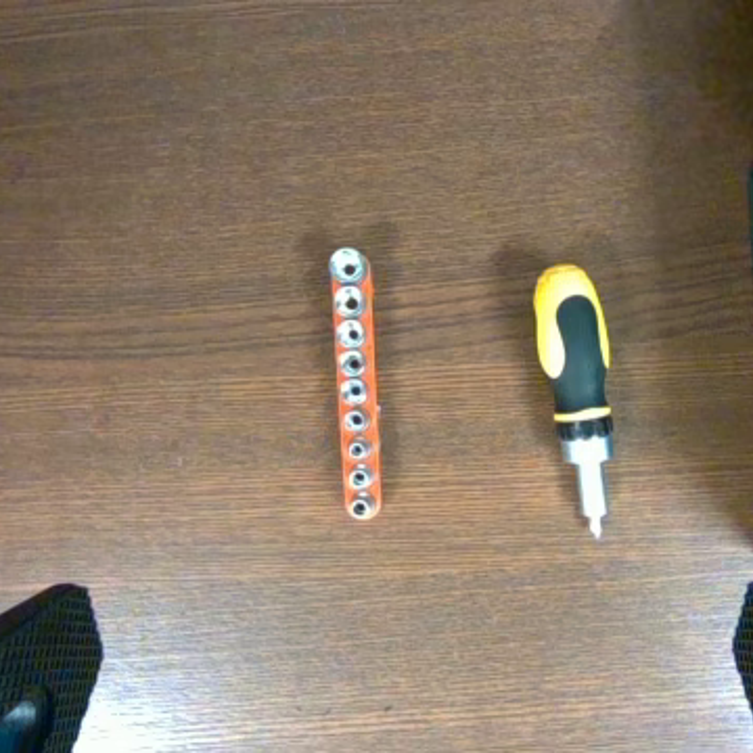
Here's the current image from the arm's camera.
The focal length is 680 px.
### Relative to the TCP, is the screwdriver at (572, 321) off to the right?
yes

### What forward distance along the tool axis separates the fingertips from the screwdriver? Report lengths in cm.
around 19.4 cm

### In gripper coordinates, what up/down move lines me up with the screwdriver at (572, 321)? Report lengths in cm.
3.1 cm down

